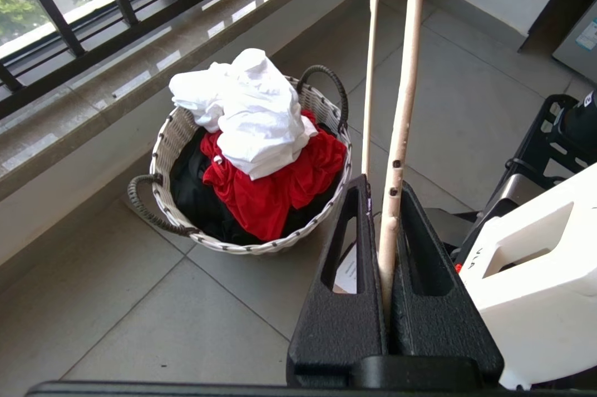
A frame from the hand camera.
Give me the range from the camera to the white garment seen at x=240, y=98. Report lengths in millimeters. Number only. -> 610
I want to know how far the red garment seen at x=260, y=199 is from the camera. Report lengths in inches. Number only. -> 26.6
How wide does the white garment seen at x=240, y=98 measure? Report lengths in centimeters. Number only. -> 15.1
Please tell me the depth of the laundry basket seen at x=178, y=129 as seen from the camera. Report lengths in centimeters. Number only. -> 73.4
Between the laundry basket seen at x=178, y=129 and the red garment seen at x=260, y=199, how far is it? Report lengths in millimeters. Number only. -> 236
